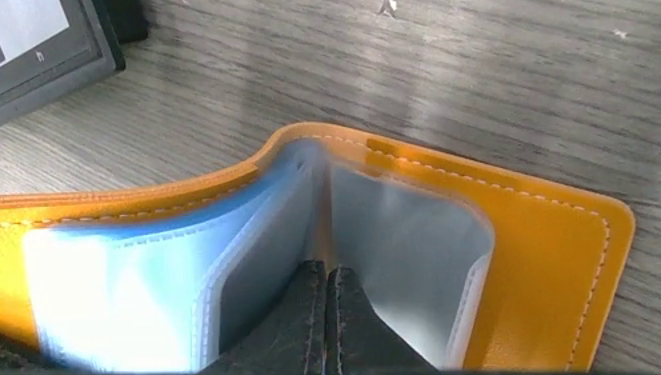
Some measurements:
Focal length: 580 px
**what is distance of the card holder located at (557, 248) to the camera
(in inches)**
4.5

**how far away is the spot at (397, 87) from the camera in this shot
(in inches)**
5.0

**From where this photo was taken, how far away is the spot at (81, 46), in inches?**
5.9

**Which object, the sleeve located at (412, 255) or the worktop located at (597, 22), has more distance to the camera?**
sleeve

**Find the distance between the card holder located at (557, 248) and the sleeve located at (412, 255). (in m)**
0.032

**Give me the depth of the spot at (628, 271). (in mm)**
111

